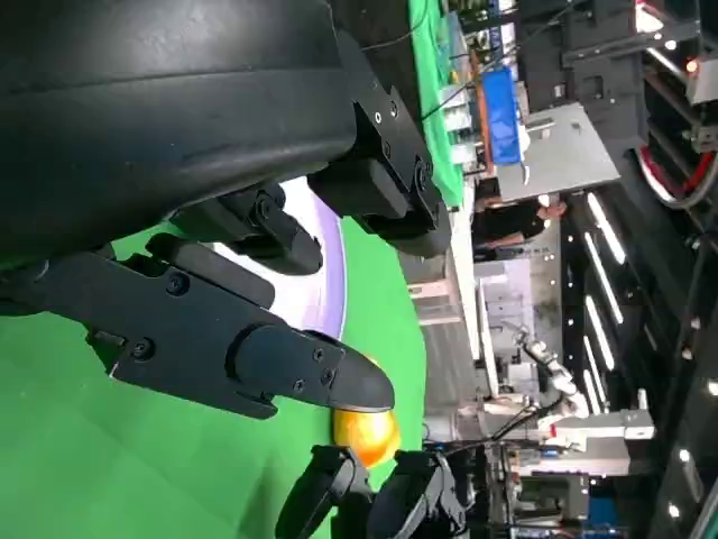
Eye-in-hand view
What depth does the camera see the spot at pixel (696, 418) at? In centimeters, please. 403.5
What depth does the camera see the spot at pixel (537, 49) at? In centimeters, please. 227.3
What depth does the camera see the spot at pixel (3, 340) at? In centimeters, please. 14.5
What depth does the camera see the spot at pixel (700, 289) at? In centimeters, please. 388.0
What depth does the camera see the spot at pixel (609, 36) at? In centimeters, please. 209.6
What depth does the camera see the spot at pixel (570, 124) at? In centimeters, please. 162.4
